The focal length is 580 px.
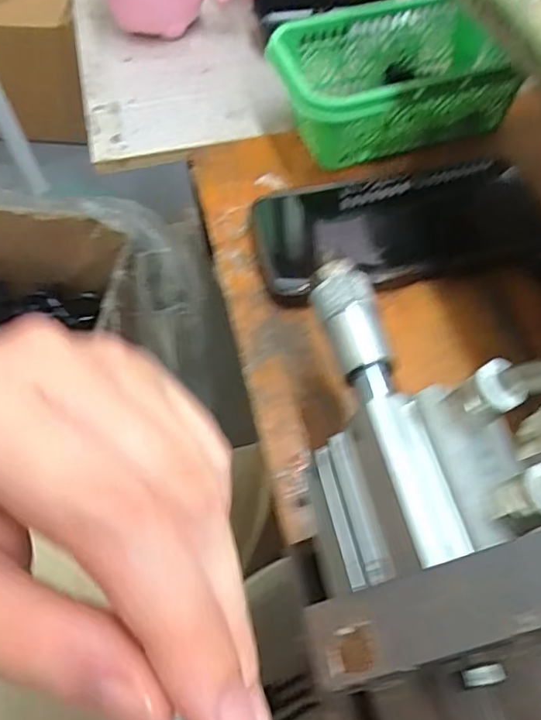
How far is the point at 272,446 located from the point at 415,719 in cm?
12.3

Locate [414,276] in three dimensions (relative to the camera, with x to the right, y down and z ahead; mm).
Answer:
(79, -46, 312)

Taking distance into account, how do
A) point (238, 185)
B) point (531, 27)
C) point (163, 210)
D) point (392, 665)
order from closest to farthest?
point (392, 665)
point (531, 27)
point (238, 185)
point (163, 210)

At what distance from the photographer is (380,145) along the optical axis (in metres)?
0.364

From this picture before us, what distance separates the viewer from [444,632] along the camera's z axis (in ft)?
0.438

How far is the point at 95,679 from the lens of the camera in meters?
0.101

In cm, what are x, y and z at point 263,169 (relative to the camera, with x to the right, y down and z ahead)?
(-0.4, -12.5, 37.5)

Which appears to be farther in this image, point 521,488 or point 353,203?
point 353,203

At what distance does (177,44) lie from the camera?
0.457 metres

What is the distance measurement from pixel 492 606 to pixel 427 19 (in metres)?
0.388

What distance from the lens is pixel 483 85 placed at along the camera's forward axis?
0.342m

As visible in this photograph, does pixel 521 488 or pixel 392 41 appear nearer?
pixel 521 488

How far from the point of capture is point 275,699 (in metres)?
0.462

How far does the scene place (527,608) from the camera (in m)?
0.130

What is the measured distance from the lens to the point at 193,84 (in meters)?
0.433

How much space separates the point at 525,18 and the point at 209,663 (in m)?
0.245

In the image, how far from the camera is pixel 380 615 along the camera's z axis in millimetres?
139

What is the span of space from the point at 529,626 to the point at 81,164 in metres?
1.658

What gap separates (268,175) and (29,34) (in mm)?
1232

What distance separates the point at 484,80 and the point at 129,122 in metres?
0.238

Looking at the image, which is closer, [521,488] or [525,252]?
[521,488]

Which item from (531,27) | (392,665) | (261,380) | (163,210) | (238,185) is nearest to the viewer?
(392,665)
